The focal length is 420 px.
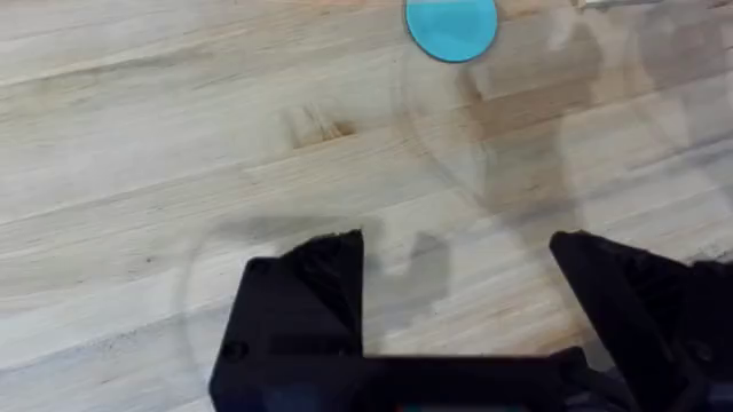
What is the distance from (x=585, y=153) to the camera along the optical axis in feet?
1.73

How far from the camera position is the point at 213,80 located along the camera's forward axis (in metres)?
0.46

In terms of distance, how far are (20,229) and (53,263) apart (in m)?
0.05

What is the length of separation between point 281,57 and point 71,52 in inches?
8.55

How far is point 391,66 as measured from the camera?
495 millimetres

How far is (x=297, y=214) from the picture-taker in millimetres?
464

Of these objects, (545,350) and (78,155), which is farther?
(545,350)

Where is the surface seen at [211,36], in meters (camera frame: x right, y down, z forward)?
(-0.169, -0.194, 0.464)

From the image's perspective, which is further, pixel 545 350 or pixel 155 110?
pixel 545 350

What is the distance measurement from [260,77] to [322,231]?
18.7 centimetres

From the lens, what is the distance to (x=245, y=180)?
18.03 inches

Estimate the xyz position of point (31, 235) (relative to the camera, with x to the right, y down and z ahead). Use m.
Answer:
(-0.334, 0.025, 0.420)

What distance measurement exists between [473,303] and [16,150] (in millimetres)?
515

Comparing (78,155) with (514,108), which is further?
(514,108)

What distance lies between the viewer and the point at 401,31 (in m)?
0.50

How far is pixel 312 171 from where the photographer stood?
18.53 inches

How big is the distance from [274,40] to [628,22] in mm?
463

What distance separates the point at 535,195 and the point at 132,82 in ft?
1.57

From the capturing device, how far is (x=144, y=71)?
0.45 metres

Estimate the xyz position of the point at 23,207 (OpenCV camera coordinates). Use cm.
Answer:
(-34.3, -0.3, 42.1)

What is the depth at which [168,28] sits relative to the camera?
0.46 metres
